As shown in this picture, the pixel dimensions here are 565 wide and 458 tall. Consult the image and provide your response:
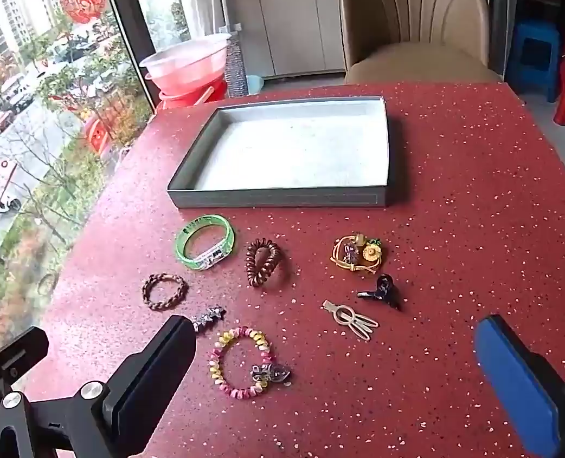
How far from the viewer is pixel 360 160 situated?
0.44 meters

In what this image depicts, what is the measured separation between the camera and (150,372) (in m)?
0.08

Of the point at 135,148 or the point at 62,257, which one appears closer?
the point at 135,148

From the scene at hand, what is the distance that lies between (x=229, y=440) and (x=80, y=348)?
229 millimetres

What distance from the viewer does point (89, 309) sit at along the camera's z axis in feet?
1.25

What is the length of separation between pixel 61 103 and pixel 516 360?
1.30m

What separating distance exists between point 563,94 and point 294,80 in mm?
1510

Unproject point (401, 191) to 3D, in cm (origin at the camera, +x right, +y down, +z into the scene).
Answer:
(14.7, -4.6, 39.3)

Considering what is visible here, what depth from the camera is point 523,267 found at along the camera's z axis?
11.29 inches

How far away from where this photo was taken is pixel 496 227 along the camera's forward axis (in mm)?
328

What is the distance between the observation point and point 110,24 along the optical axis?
1.08m

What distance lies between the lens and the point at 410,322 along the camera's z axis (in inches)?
11.35

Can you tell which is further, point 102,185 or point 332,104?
point 102,185

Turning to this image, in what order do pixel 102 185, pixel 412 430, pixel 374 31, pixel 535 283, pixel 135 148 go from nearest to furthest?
pixel 412 430 < pixel 535 283 < pixel 135 148 < pixel 374 31 < pixel 102 185

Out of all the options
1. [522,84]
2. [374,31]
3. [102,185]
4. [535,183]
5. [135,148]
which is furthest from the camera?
[522,84]

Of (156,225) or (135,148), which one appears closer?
(156,225)

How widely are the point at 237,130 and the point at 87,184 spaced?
85.8cm

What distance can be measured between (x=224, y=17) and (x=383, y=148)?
58.02 inches

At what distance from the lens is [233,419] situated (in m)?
0.27

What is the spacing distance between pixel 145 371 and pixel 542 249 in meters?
0.39

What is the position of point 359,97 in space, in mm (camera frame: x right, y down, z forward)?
(118, -210, 493)

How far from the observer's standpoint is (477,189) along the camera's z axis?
36.8 cm

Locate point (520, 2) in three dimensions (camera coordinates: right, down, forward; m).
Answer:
(1.243, -1.263, 1.151)
